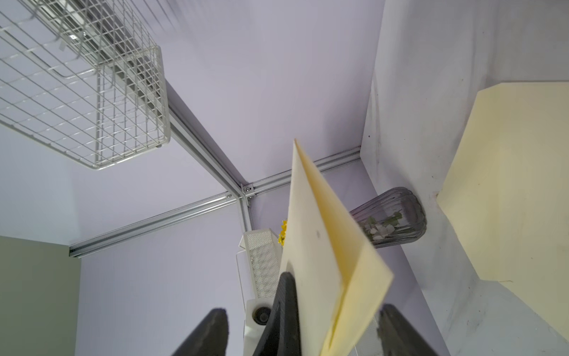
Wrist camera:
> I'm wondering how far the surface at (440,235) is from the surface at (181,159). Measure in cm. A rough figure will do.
About 54cm
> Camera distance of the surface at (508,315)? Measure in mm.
About 273mm
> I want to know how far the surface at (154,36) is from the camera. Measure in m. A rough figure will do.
About 0.34m
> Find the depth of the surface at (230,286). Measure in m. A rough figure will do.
About 0.67m
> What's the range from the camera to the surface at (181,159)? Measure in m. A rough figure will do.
About 0.56m
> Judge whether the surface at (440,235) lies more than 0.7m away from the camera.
No
